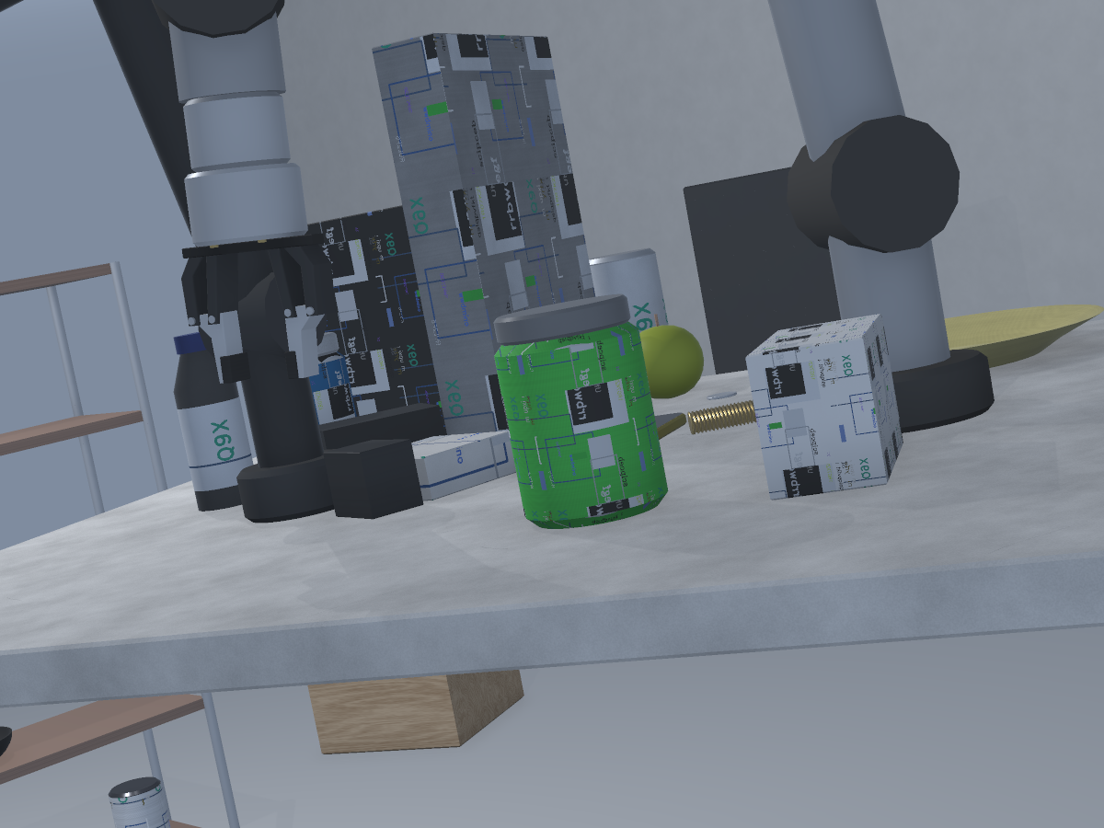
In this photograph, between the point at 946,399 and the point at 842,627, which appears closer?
the point at 842,627

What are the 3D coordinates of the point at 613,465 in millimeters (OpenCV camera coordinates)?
(32, 27, 947)

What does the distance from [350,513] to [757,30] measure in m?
3.561

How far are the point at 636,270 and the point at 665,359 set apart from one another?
0.103 meters

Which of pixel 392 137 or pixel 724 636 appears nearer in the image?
pixel 724 636

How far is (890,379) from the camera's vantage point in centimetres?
100.8

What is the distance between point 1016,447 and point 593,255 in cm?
417.3

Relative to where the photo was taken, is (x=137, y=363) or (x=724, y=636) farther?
(x=137, y=363)

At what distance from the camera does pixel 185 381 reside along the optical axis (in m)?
1.303

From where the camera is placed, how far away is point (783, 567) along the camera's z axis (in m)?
0.768

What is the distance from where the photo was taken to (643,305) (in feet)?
4.959

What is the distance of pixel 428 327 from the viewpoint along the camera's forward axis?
1320 mm

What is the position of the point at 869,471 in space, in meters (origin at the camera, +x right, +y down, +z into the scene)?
(0.162, 0.029, 0.913)

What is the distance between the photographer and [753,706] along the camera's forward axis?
351.7 centimetres

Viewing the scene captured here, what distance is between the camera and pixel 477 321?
1.302 meters

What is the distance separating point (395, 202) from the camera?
570.3 cm

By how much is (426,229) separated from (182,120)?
224 mm
